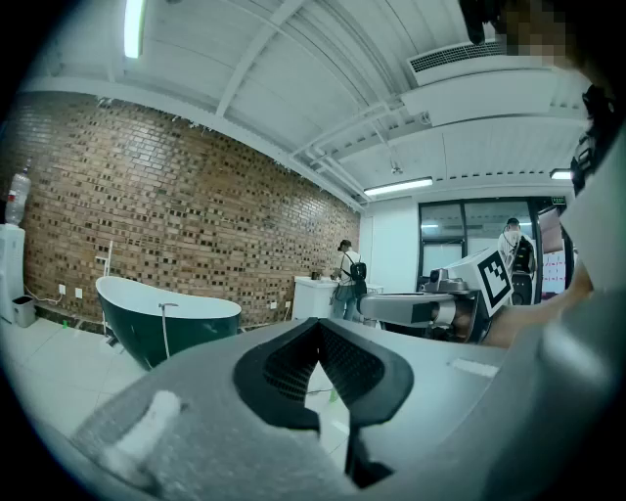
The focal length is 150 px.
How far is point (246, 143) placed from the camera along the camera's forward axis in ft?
5.143

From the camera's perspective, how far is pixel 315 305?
6.153ft

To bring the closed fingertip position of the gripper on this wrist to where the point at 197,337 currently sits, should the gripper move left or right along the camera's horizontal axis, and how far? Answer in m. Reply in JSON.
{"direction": "left", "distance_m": 0.893}

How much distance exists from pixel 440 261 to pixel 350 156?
2.604 metres

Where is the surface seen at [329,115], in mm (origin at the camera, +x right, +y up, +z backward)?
(157, 1647, -1477)

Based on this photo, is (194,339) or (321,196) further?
(321,196)

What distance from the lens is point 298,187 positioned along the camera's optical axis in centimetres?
220.8

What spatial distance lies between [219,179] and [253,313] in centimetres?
167.6

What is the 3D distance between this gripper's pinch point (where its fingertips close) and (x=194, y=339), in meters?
1.298

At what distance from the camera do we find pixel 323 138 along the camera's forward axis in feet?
5.439

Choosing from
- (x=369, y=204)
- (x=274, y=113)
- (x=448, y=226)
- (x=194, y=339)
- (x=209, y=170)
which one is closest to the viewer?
(x=194, y=339)

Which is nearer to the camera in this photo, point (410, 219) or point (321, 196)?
point (321, 196)

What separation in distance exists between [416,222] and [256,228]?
304.8 cm

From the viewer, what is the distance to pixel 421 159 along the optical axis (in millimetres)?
1911

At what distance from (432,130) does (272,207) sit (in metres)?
2.248

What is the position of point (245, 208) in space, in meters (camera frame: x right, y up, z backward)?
(-0.858, 0.464, -1.636)

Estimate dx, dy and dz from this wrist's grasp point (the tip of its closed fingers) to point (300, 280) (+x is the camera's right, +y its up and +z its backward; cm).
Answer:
(-23.8, -42.6, -199.2)

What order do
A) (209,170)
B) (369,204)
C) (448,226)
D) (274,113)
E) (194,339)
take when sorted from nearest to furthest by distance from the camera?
(194,339), (209,170), (274,113), (448,226), (369,204)

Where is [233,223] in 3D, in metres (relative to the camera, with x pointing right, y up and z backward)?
(-0.956, 0.275, -1.549)

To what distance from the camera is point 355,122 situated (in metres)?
1.353

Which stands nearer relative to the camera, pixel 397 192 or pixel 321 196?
pixel 321 196

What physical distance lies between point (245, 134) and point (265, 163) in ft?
1.580

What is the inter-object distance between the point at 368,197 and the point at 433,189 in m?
1.412

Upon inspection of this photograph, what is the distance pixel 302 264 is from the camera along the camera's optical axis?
7.533ft

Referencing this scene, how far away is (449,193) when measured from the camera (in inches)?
90.12

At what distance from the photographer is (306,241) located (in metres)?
2.350

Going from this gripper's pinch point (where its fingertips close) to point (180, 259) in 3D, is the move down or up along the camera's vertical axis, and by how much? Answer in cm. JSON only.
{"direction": "down", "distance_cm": 7.0}
